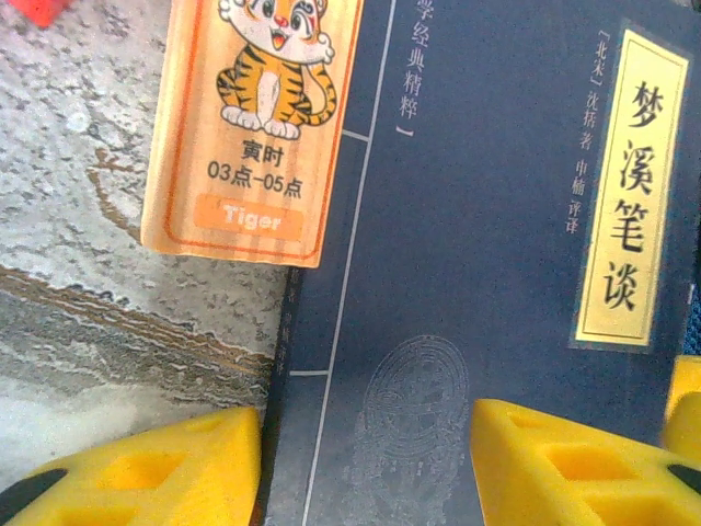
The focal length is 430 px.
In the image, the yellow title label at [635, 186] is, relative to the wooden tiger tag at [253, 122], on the right.
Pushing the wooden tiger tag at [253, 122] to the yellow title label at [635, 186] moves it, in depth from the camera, farther
